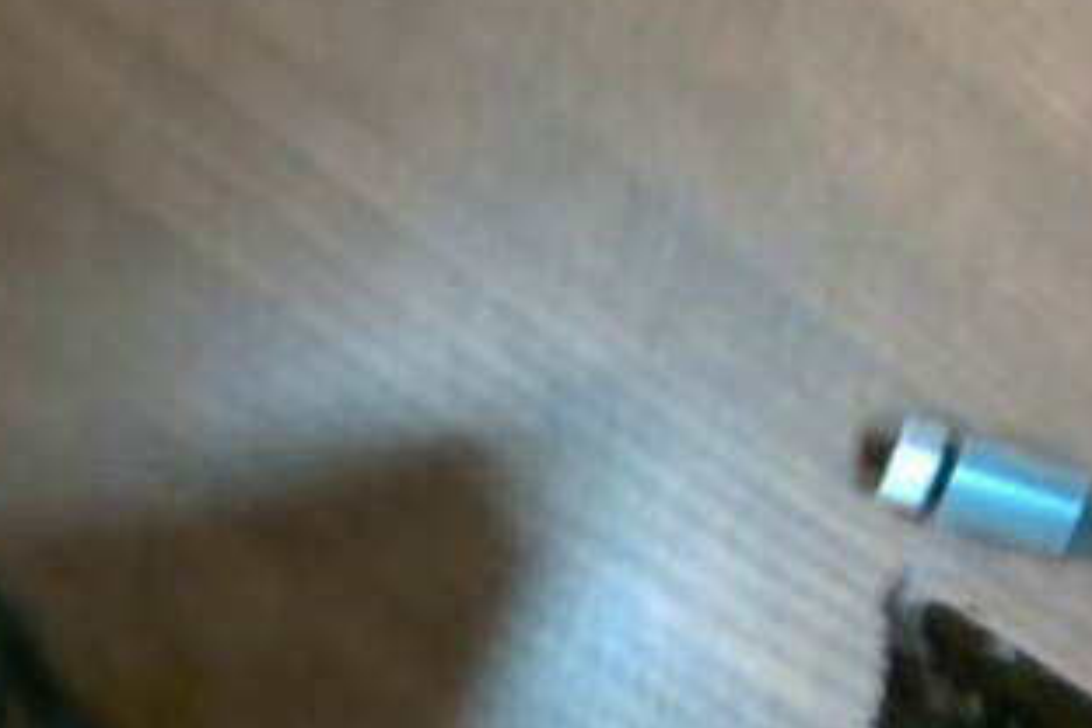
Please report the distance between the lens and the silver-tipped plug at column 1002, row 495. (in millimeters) The silver-tipped plug at column 1002, row 495 sits about 156 millimeters away.
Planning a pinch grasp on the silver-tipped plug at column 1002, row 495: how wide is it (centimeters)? About 1.3 centimeters.
